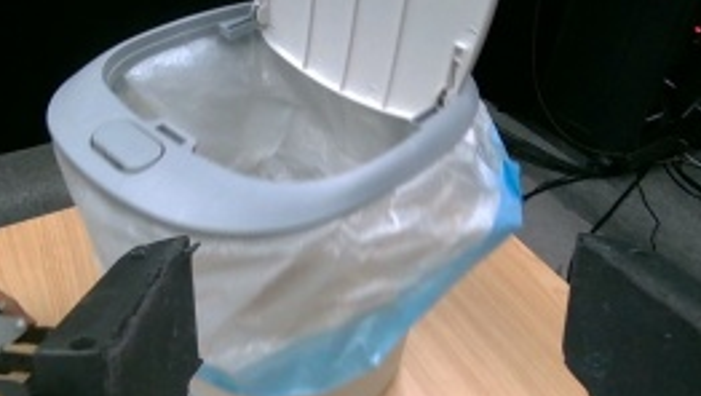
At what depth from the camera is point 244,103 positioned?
0.39 m

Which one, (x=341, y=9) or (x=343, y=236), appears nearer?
(x=343, y=236)

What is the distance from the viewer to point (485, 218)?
0.905 ft

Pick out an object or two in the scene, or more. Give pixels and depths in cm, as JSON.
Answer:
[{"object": "blue-edged liner", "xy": [373, 266], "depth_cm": 25.1}]

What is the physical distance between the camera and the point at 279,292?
0.813 ft

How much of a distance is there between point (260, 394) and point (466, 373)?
243 mm

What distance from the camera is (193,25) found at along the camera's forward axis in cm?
36.2

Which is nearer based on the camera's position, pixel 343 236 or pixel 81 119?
pixel 343 236

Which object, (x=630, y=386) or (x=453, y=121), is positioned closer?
(x=630, y=386)

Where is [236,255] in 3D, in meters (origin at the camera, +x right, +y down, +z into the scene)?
(-0.047, 0.024, 0.237)

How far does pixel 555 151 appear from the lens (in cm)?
184.5

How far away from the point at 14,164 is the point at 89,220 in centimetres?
165.5

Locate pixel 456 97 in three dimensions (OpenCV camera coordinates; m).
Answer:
(0.053, -0.050, 0.298)

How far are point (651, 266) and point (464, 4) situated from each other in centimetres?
22.2

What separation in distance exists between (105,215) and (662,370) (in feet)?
0.76

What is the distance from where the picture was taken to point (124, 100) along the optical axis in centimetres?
33.1

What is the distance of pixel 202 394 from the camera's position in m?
0.34

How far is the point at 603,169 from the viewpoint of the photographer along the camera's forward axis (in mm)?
1750
